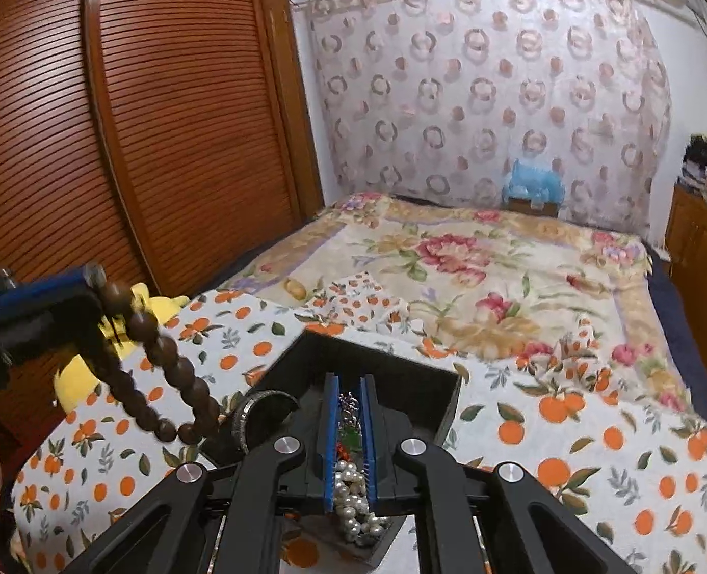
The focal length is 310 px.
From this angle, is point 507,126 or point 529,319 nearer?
point 529,319

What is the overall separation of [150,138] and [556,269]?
1.300 metres

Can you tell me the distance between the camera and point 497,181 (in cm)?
174.1

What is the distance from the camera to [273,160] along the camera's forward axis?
1176 millimetres

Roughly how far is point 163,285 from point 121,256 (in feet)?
0.555

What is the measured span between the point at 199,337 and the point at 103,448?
18.5 cm

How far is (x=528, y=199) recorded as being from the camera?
1.548 metres

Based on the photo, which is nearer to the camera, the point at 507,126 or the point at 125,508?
the point at 125,508

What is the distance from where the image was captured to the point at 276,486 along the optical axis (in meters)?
0.061

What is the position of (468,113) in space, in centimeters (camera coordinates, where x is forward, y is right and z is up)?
(159.5, 69.0, 105.2)

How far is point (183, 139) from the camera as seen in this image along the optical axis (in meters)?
0.802

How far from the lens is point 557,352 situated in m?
0.518

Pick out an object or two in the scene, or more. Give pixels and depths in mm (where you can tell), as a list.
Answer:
- black jewelry box (401, 377): 212 mm
- orange-print cloth (580, 453): 164 mm
- dark bangle (254, 412)
- bracelet (162, 366)
- green stone (349, 435)
- floral bedspread (452, 270): 914 mm

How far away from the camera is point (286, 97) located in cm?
113.6

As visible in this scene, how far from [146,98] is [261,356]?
870 mm

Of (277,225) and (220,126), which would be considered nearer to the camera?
(220,126)

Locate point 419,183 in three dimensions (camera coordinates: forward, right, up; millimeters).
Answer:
(2002, 440, 701)

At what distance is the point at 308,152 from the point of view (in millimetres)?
2082
